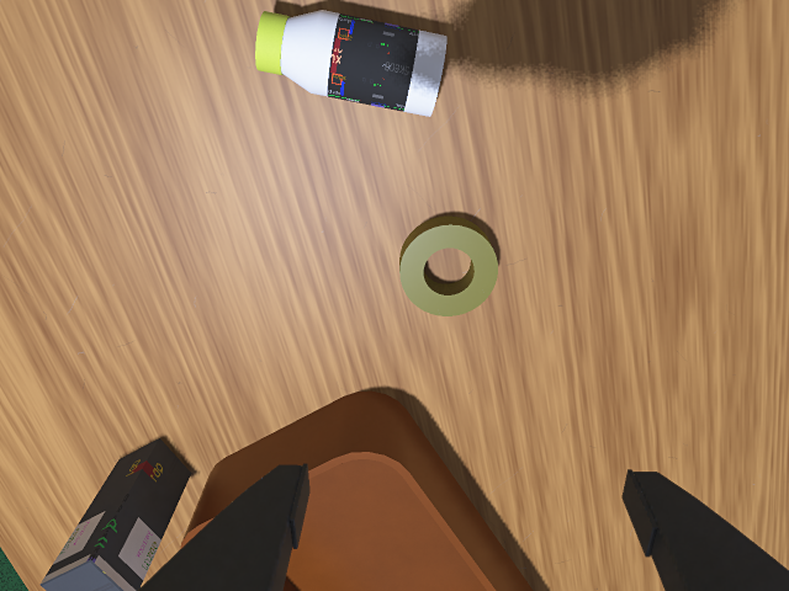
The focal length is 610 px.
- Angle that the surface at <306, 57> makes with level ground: 23°
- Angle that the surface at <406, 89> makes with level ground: 22°
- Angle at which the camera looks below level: 66°
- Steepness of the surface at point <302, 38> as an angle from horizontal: 30°
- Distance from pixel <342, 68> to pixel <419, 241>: 4in
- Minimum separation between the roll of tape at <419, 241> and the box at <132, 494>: 9in
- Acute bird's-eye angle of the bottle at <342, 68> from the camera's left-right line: 11°
